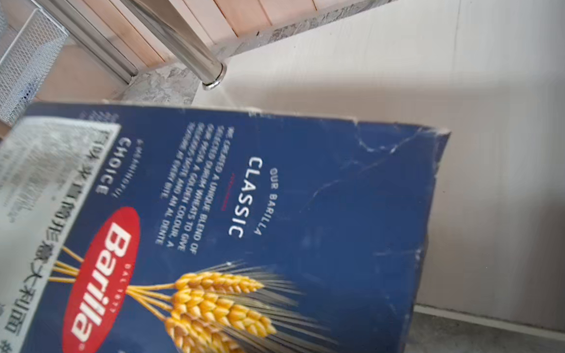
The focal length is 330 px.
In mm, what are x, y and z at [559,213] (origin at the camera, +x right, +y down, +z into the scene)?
(114, 15, 146)

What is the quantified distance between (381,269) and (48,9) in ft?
2.128

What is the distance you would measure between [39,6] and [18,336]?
540 mm

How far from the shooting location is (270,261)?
3.63 inches

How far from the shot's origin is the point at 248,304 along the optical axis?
3.46 inches

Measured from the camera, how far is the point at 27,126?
144 mm

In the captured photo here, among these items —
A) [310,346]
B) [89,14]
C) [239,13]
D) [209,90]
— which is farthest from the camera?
[89,14]

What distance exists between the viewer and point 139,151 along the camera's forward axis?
0.122m

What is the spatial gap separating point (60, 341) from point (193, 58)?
26.4 cm

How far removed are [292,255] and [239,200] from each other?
0.97 inches

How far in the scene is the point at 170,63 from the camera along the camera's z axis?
0.572 m

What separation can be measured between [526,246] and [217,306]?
5.24 inches

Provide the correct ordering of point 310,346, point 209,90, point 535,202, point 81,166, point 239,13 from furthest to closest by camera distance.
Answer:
point 239,13, point 209,90, point 535,202, point 81,166, point 310,346

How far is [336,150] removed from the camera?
0.103 meters

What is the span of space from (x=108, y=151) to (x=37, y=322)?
0.207ft

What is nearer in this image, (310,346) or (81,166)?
(310,346)

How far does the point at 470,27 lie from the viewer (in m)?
0.213

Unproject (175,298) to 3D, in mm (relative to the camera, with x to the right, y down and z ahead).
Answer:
(-33, 35, 94)

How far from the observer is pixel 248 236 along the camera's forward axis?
0.318ft

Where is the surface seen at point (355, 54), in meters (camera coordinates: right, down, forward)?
(0.051, -0.080, 0.251)

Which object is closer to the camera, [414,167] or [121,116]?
[414,167]

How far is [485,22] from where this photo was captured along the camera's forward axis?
0.209 m

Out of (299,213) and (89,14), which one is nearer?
(299,213)
